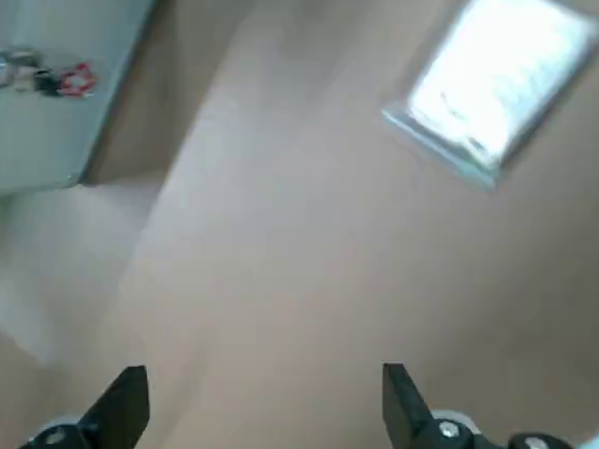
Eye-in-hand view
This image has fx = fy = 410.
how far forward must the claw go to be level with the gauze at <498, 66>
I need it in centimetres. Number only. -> 12.9
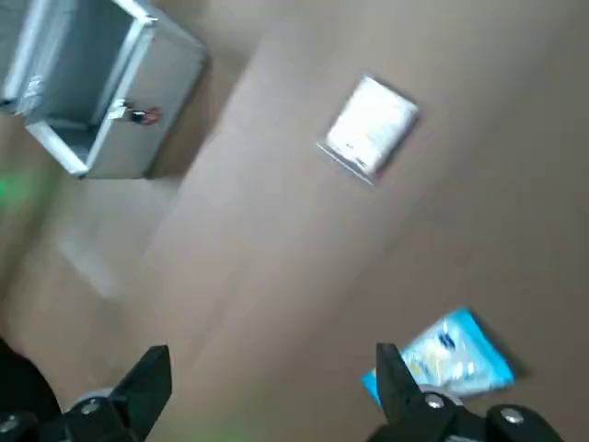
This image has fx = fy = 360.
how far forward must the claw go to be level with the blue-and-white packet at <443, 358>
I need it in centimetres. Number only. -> 28.3
